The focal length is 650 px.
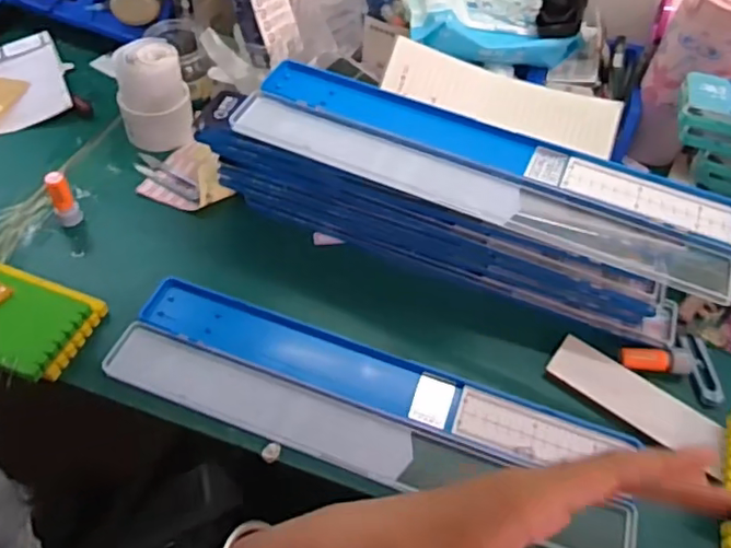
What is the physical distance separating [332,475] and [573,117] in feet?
1.410

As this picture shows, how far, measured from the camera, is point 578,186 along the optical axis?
54.9cm

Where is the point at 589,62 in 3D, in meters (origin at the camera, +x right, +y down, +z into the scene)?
(0.251, -0.237, 0.715)

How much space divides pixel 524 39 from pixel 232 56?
12.74 inches

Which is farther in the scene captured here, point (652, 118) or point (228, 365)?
point (652, 118)

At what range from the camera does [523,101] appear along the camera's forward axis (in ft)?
2.239

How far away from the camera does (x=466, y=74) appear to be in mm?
689

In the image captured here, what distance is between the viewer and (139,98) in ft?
2.253

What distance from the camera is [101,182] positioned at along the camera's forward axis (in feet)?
2.266

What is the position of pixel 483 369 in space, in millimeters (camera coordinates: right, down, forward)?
(108, 87, 600)

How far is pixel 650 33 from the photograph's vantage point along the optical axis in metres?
0.732

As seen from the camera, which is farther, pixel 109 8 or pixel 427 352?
pixel 109 8

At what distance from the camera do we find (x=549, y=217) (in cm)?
54.3

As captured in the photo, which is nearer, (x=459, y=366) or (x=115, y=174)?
(x=459, y=366)

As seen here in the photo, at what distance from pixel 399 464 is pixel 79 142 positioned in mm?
506

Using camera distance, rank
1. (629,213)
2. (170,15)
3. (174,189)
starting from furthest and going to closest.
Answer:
1. (170,15)
2. (174,189)
3. (629,213)

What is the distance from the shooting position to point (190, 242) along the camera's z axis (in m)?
0.668

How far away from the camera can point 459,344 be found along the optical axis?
24.74 inches

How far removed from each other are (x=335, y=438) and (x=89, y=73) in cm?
56.8

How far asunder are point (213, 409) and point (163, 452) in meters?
0.211

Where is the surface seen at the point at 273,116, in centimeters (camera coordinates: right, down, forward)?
(-8.5, -14.4, 58.2)

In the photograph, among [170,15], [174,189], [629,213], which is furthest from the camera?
[170,15]

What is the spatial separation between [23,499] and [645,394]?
541mm
